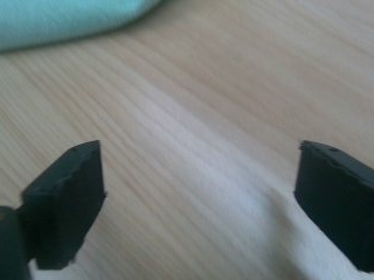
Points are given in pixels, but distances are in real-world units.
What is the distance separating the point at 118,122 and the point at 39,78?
7.6 cm

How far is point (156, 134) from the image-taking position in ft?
0.48

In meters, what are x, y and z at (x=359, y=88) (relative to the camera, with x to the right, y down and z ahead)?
(0.098, -0.029, 0.147)

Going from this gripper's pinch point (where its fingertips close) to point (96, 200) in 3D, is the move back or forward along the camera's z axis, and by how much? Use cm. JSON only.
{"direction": "back", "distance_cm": 2.4}

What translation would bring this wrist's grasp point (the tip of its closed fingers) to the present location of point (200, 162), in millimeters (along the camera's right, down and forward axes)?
(3, 6, 23)

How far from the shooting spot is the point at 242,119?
0.14 m

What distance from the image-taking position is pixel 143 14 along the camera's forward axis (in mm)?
197

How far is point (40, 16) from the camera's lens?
173mm

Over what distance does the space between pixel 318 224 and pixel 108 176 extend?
101 millimetres

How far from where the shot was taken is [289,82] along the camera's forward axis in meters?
0.15

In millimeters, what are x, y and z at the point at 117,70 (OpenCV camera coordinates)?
(-48, -48, 172)

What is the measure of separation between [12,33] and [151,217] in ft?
0.55

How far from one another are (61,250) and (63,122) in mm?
109

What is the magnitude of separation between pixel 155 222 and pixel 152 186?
0.02m

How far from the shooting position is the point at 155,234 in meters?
0.12

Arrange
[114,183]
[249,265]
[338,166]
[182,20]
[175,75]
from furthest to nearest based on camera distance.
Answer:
1. [182,20]
2. [175,75]
3. [114,183]
4. [249,265]
5. [338,166]

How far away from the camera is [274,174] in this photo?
0.424 feet

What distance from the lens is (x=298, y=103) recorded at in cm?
14.7

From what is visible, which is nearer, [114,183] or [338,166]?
[338,166]

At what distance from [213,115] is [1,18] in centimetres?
16.1

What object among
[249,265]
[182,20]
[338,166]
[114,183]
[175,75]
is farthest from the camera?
[182,20]

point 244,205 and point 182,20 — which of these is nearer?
point 244,205

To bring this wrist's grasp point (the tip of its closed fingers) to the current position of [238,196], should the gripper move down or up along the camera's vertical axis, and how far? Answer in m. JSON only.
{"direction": "down", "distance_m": 0.021}

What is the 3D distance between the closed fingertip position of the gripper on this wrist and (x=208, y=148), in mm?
27

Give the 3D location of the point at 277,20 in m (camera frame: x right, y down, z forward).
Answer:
(0.063, -0.084, 0.180)

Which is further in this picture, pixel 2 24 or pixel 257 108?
pixel 2 24

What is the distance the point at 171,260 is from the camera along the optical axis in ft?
0.38
